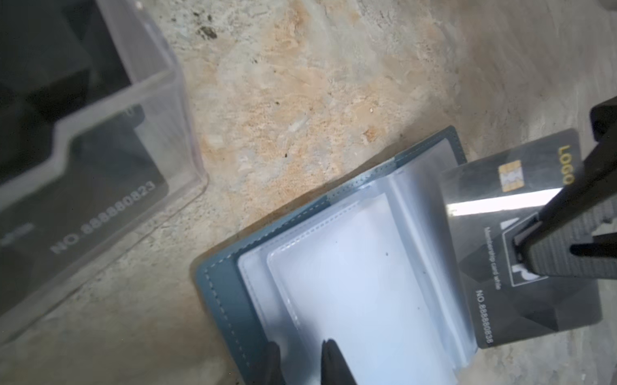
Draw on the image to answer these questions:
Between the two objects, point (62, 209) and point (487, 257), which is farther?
point (487, 257)

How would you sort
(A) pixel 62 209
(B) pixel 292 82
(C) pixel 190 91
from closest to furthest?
1. (A) pixel 62 209
2. (C) pixel 190 91
3. (B) pixel 292 82

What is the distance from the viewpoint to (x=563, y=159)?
0.12 m

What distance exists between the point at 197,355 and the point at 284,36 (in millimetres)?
124

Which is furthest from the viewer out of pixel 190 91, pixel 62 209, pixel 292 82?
pixel 292 82

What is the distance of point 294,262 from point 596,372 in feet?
0.92

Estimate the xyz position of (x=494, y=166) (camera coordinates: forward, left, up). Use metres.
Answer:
(0.122, -0.081, 0.011)

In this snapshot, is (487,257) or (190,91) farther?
(487,257)

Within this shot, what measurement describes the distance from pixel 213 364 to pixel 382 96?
13.7 centimetres

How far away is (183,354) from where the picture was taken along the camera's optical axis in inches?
3.36

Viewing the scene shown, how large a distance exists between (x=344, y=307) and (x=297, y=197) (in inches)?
1.75

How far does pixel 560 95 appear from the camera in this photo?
257 mm

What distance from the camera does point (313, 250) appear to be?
0.330 ft

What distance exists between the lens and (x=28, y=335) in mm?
69

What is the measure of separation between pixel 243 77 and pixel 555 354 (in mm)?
263

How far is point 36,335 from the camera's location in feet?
0.23

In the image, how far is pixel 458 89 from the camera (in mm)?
182

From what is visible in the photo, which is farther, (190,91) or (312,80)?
(312,80)

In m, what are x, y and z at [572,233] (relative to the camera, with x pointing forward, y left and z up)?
(0.111, -0.105, -0.016)

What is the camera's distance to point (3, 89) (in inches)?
1.91

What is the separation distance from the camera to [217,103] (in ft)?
0.34

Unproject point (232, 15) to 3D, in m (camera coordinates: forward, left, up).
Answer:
(0.112, 0.032, 0.068)
